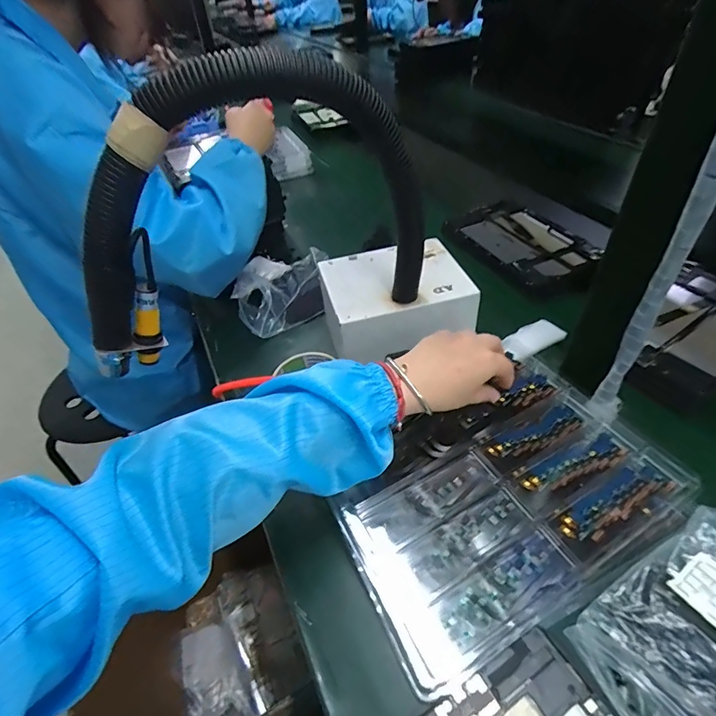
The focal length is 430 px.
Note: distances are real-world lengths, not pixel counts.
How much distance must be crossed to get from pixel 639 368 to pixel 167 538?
0.491m

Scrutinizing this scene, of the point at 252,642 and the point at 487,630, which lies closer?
the point at 487,630

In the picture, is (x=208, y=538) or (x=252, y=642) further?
(x=252, y=642)

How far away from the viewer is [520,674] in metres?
0.282

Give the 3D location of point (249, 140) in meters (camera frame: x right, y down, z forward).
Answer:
(-0.175, -0.351, 0.690)

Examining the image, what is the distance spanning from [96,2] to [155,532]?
26.37 inches

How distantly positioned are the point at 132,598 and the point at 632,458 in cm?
39.9

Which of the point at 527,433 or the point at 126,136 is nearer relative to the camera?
the point at 126,136

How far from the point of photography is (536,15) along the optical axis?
1.442 metres

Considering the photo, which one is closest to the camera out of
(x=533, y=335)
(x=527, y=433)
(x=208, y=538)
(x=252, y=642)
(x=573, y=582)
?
(x=208, y=538)

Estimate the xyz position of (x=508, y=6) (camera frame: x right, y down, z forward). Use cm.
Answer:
(48.9, -114.0, 138.8)

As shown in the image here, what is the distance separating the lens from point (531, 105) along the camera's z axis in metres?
1.686

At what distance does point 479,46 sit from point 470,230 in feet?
3.787

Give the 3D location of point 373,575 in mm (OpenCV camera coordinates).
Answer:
(12, 176, 345)

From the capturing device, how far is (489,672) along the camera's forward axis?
284mm

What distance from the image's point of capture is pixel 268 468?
11.60 inches

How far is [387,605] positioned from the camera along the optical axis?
33.1 cm

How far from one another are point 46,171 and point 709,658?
2.771ft

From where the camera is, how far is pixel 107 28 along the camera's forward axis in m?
0.604

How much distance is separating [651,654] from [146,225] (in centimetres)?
62.3

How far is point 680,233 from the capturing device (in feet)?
1.018

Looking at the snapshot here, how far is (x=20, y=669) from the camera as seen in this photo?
0.186 metres

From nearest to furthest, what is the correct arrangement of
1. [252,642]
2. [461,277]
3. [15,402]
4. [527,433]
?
1. [527,433]
2. [461,277]
3. [252,642]
4. [15,402]
